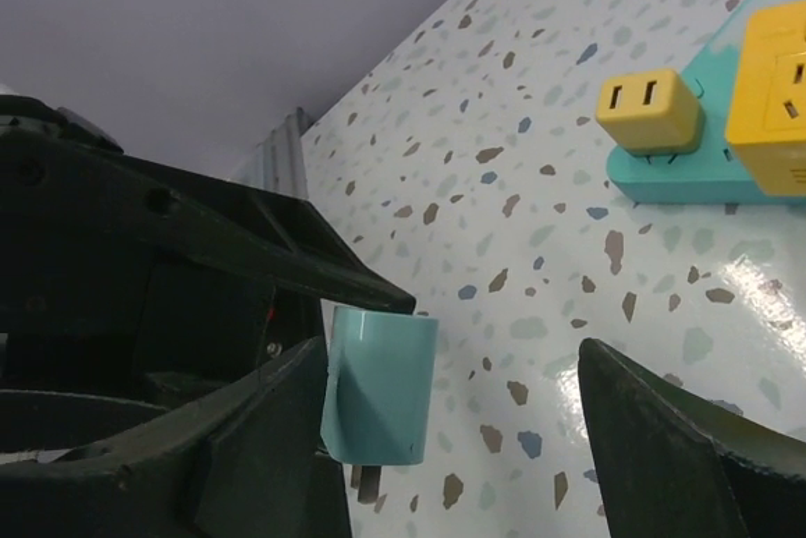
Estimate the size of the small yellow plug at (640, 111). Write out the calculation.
True size ≈ 5.1 cm
Edges: (596, 114), (700, 109)
Size in the image = √((700 − 596)² + (114 − 109)²) = 104 px
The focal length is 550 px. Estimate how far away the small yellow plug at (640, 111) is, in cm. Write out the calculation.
Depth = focal length × true size ÷ size in the image = 550 × 5.1 ÷ 104 = 27.0 cm
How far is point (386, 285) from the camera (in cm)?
17.1
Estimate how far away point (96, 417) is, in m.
0.166
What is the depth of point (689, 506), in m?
0.080
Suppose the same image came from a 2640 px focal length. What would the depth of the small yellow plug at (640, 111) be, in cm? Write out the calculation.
Depth = focal length × true size ÷ size in the image = 2640 × 5.1 ÷ 104 = 129.5 cm
